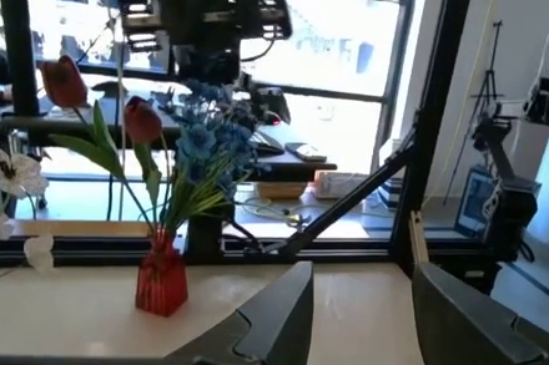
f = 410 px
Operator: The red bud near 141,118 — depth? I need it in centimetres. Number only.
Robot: 37.4
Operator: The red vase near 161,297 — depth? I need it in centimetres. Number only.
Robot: 53.1
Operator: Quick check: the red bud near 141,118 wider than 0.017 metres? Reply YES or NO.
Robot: YES.
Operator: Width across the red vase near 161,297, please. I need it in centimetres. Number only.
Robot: 5.9
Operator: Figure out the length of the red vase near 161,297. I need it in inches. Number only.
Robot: 4.3
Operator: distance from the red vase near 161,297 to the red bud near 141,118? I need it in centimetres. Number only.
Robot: 26.0
